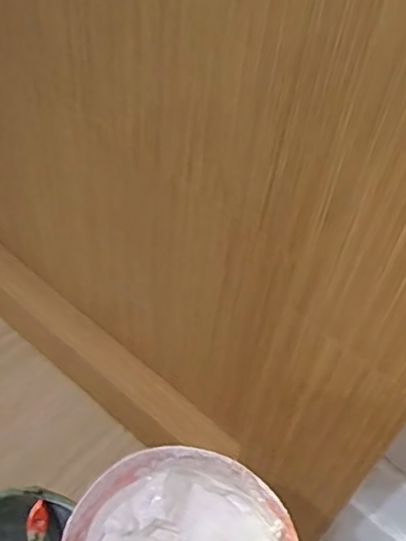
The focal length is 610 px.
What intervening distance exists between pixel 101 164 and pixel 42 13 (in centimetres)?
16.8

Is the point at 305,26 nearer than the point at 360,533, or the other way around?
the point at 305,26

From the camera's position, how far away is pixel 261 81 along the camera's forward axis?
1.642 ft

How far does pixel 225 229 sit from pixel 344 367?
0.639 feet

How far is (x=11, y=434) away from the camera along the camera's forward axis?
3.399 ft

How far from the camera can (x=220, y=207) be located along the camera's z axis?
62.2 centimetres

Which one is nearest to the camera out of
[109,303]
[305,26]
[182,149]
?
[305,26]

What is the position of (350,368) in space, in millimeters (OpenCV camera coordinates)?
(130, 86, 521)

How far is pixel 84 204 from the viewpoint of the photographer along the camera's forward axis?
0.827 m

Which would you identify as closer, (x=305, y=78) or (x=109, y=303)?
(x=305, y=78)

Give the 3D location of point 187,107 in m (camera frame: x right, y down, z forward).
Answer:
(-0.014, -0.148, 0.578)

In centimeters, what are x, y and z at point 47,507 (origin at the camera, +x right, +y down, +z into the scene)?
(-20.2, 30.8, 77.4)

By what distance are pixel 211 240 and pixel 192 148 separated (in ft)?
0.329

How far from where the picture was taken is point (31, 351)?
3.648ft

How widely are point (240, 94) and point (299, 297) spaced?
0.177 m

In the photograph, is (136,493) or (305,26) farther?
(136,493)

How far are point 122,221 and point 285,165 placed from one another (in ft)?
1.018

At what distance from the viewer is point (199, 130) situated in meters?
0.585

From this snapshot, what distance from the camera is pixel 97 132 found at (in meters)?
0.698

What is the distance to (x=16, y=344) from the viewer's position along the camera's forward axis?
3.662ft

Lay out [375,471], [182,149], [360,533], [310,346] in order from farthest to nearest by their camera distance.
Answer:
[360,533]
[375,471]
[182,149]
[310,346]

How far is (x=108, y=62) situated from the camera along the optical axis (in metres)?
0.612

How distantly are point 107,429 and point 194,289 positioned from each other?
1.382ft
